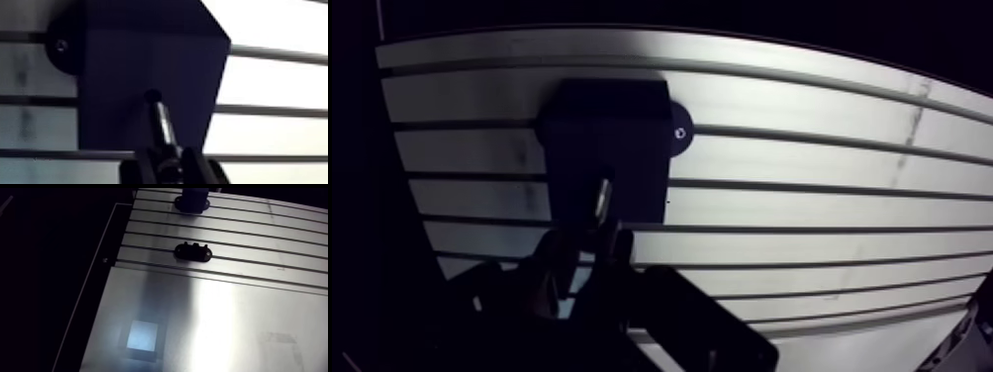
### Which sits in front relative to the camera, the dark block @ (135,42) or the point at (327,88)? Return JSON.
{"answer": "dark block @ (135,42)"}

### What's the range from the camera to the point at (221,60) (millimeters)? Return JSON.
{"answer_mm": 223}

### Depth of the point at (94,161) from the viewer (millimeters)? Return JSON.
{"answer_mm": 335}

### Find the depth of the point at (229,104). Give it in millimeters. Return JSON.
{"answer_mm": 331}

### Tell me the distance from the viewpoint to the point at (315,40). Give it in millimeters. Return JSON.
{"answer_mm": 311}

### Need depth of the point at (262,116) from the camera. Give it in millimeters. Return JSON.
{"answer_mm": 342}

